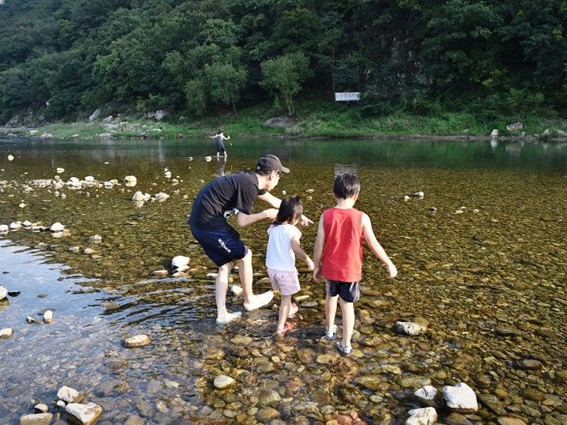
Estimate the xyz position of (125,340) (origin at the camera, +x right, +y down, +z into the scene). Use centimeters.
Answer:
(-171, 139, 472)

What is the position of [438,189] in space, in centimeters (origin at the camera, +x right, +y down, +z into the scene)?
(503, -75, 1423)

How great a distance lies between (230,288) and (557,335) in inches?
158

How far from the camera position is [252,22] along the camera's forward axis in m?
74.8

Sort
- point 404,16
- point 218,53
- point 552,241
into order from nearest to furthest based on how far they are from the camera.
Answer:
point 552,241
point 404,16
point 218,53

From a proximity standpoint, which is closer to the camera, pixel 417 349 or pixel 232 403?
pixel 232 403

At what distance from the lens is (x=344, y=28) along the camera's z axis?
65457mm

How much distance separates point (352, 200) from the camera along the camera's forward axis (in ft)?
14.1

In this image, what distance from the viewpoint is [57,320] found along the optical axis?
531 centimetres

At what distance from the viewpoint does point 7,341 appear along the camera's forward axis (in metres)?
4.81

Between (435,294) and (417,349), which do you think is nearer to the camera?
(417,349)

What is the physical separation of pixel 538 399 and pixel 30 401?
14.1ft

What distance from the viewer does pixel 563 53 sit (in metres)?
41.2

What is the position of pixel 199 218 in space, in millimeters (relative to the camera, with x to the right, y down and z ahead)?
(-992, 71, 5150)

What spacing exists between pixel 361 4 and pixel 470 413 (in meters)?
65.8

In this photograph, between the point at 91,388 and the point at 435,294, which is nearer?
the point at 91,388

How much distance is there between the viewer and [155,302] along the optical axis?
5854mm

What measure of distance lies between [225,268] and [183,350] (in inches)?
43.2

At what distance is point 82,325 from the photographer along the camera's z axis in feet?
17.0

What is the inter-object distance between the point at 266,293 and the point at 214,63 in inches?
2598

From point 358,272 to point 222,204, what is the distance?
1804mm

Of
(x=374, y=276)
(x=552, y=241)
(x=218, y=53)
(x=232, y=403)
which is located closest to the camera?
(x=232, y=403)

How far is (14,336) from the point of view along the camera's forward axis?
490cm
